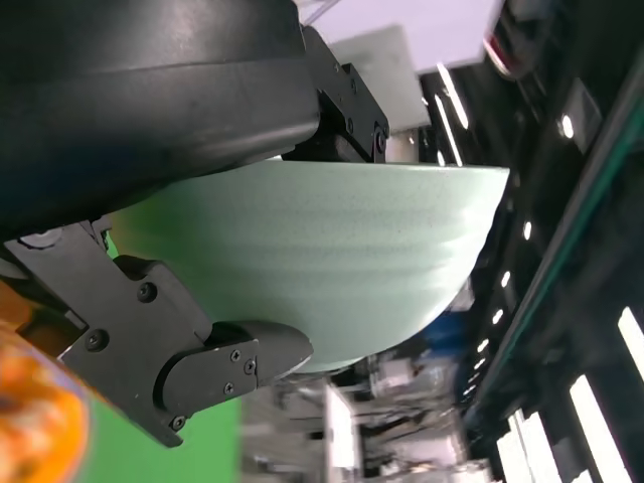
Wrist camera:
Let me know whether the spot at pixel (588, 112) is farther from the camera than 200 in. no
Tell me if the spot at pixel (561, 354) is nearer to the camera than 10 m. yes
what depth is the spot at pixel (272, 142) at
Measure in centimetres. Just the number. 8.7
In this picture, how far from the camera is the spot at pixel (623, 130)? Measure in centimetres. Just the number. 283.3
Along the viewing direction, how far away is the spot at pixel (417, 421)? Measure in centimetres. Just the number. 495.8
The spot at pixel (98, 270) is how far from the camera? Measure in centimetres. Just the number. 8.4
